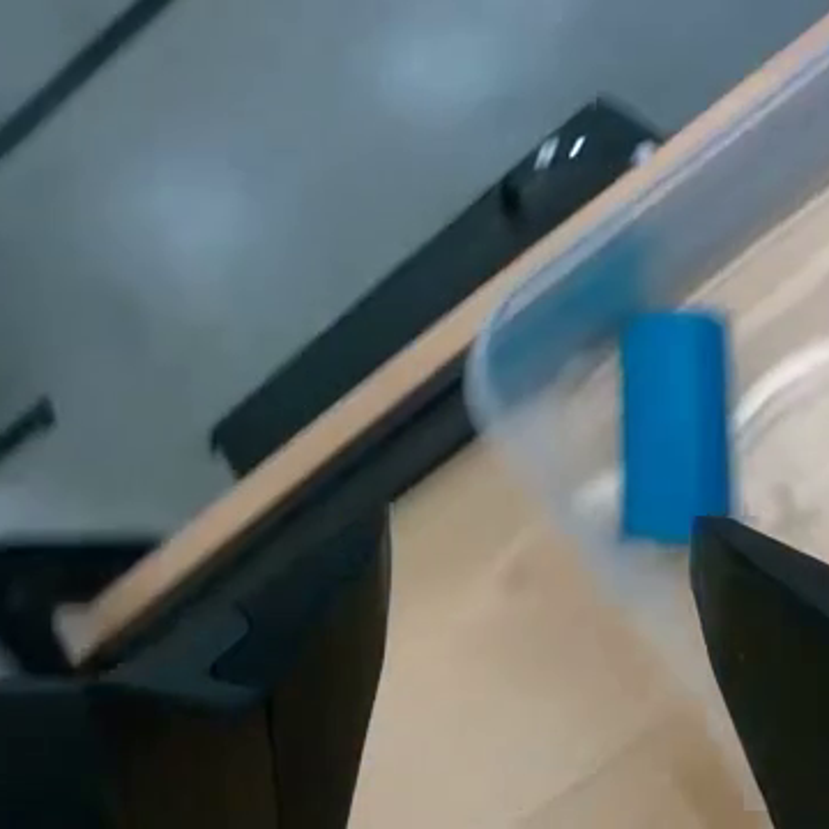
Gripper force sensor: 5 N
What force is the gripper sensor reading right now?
The gripper force sensor reads 5 N.
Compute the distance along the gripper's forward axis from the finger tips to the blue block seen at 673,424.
Approximately 0.085 m
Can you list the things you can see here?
Blue block, clear plastic container, wooden tabletop, black gripper fingers, grey floor
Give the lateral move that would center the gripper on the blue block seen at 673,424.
0.046 m right
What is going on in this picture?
A black gripper is tilted over a light wooden table where a blue object stands out by a clear plastic container, with a grey floor beyond the table's edge.
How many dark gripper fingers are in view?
Two
